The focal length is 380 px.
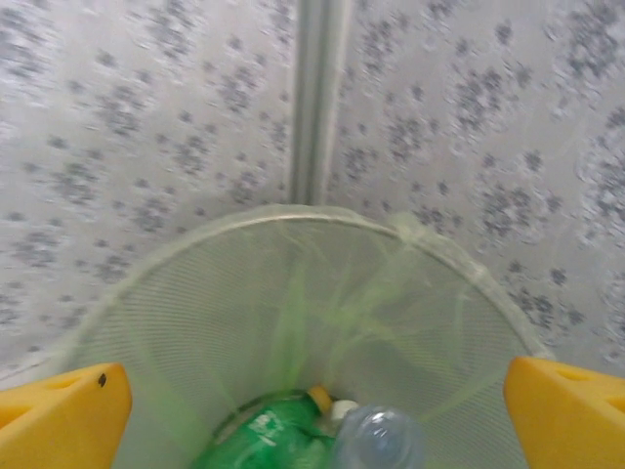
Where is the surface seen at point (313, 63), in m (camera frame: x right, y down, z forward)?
(0.000, -0.180, 0.398)

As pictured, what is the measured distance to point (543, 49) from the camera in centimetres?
23.3

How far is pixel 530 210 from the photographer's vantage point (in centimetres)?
27.7

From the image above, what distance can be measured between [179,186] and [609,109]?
15.35 inches

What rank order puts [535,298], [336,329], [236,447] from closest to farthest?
[535,298]
[336,329]
[236,447]

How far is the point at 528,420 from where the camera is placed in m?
0.085

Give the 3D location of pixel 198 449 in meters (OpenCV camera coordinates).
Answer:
(-0.114, 0.213, 0.374)

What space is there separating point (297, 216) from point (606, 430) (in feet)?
0.742

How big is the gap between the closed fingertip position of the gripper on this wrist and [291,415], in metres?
0.346

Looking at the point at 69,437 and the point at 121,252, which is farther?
the point at 121,252

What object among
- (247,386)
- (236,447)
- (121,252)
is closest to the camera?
(236,447)

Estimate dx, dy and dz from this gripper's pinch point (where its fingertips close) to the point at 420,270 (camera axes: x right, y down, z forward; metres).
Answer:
(0.074, -0.011, 0.175)

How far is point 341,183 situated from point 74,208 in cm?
29.4

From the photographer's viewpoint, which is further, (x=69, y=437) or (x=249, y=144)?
(x=249, y=144)

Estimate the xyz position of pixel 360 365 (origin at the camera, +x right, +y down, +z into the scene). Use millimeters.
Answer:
(46, 129, 374)

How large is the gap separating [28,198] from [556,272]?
0.454 m

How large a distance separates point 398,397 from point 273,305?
15.2cm

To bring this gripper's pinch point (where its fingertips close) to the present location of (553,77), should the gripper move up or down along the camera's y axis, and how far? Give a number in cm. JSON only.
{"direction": "up", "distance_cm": 13.3}

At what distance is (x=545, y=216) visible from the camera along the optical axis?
269 millimetres

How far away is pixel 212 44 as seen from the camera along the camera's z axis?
13.96 inches

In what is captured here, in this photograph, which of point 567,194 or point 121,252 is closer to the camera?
point 567,194

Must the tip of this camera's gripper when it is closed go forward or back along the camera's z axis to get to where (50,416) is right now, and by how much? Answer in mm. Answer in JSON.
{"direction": "back", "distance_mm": 25}

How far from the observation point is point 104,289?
0.469m

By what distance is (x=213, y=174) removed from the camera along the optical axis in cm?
45.0

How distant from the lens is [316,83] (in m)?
0.413

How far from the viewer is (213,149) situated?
428 millimetres

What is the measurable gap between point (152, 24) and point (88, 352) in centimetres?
26.8
